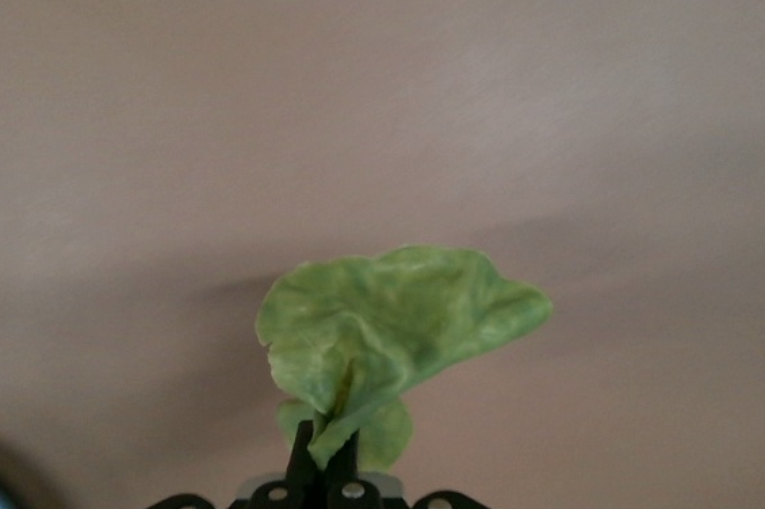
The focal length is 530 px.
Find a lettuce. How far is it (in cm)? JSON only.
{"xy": [394, 330], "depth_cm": 15.2}
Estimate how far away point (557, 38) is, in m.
0.290
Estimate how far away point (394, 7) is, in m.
0.288
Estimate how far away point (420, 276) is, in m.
0.153
